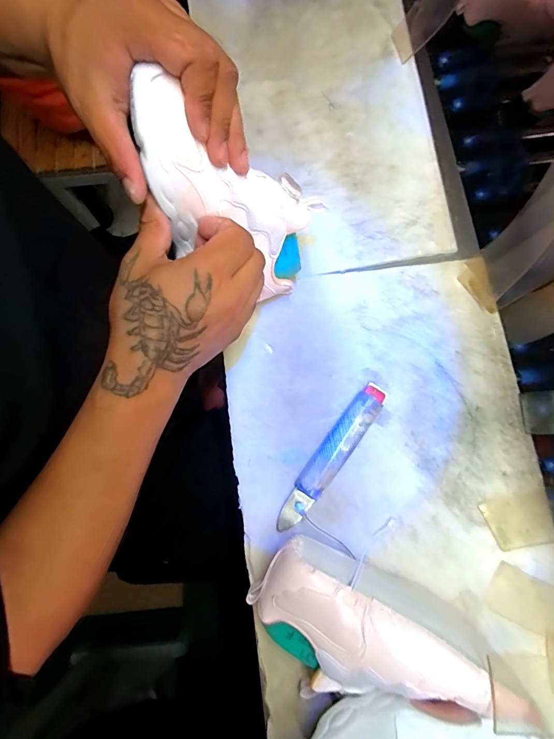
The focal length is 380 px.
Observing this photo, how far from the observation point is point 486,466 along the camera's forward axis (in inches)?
14.90

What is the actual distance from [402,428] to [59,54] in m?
0.397

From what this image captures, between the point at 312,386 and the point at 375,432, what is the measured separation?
7.9 centimetres

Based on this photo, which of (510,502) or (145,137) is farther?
(510,502)

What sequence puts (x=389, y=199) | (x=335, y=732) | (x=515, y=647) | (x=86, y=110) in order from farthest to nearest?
(x=389, y=199)
(x=515, y=647)
(x=335, y=732)
(x=86, y=110)

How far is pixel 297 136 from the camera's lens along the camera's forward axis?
0.461 meters

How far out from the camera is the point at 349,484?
14.80 inches

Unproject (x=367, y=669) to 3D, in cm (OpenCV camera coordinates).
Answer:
(6.8, 22.6, 28.8)

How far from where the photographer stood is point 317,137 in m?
0.461

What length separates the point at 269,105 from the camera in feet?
1.532

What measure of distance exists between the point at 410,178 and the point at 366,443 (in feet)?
1.017

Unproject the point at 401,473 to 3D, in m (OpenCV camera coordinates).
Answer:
(0.123, 0.103, 0.377)

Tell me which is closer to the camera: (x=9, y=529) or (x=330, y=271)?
(x=9, y=529)

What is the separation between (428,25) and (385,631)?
69.3 cm

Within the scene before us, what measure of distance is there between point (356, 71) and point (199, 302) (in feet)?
1.405

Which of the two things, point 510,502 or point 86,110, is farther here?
point 510,502

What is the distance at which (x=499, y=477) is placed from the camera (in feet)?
1.233

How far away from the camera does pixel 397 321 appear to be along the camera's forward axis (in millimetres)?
411

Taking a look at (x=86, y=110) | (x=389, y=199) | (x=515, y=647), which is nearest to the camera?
(x=86, y=110)

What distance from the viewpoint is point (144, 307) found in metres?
0.254

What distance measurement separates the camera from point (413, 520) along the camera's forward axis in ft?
1.206

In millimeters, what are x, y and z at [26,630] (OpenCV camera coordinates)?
(-157, 164, 241)

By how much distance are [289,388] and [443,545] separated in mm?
209
